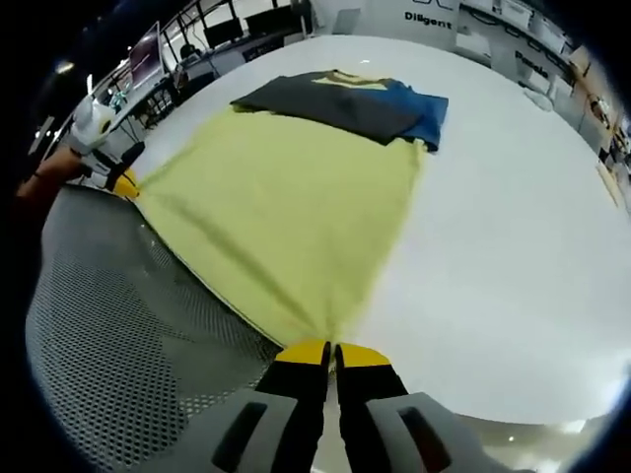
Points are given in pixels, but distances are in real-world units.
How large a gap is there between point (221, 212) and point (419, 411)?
210 millimetres

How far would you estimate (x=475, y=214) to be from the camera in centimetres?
16.4

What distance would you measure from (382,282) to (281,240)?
85mm

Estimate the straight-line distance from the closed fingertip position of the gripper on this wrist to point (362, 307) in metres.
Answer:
0.02

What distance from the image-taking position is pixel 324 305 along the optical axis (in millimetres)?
139

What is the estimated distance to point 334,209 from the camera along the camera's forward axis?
17.4 centimetres

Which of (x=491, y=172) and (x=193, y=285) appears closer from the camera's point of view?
(x=193, y=285)

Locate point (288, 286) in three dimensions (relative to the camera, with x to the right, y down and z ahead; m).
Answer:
(-0.028, 0.029, 0.145)

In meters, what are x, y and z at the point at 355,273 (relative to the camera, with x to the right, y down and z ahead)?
(0.021, 0.020, 0.151)

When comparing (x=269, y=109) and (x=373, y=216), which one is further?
(x=269, y=109)

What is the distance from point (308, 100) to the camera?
0.875ft

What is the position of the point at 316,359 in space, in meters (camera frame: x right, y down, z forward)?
(-0.005, 0.051, 0.084)

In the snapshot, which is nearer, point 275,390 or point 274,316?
point 275,390

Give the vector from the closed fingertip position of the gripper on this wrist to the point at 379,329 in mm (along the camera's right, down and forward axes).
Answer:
(26, 4, 8)

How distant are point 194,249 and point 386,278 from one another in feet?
0.58

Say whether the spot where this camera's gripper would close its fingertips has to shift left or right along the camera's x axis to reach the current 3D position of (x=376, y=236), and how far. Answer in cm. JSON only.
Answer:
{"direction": "right", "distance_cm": 2.8}

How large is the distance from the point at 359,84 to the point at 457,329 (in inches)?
15.38

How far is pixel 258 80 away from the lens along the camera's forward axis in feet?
1.22

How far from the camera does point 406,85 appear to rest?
287 millimetres

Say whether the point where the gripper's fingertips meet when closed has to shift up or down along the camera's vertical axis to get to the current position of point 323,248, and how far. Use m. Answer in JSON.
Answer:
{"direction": "up", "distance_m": 0.053}

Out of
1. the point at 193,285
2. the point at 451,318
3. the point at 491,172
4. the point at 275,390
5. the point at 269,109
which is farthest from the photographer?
the point at 269,109

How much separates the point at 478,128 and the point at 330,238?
0.30m

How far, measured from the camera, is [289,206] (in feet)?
0.59

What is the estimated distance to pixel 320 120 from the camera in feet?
0.79

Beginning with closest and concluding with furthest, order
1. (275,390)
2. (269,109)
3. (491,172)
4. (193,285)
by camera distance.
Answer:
1. (275,390)
2. (193,285)
3. (491,172)
4. (269,109)

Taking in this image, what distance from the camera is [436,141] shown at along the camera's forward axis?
19.6 cm

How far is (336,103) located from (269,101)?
0.12 meters
